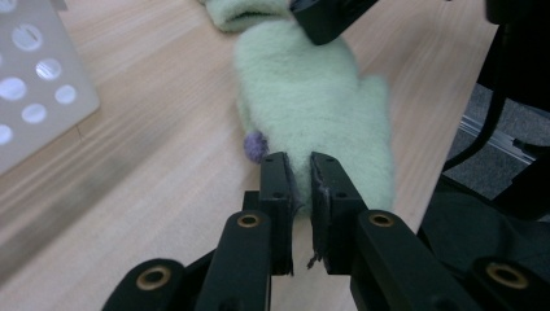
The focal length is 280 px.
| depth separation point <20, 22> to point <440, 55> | 13 centimeters |
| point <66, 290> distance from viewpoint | 11 centimeters |
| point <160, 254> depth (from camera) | 12 centimeters |
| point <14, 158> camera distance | 13 centimeters |
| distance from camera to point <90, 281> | 11 centimeters |
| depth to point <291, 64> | 13 centimeters |
